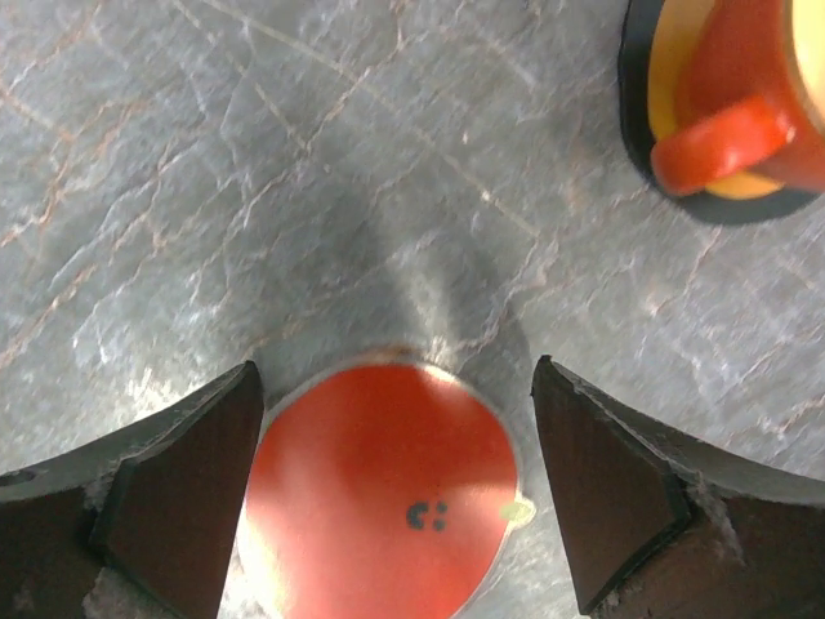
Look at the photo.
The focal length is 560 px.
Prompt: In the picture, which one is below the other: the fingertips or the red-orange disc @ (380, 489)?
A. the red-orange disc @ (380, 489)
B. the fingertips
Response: A

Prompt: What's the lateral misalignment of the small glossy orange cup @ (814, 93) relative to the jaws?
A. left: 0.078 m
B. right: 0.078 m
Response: B

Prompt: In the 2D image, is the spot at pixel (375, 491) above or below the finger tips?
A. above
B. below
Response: B

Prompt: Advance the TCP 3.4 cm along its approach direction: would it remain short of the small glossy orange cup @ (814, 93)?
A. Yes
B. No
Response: B

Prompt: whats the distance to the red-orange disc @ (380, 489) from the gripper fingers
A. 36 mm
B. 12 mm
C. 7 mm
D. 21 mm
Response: A

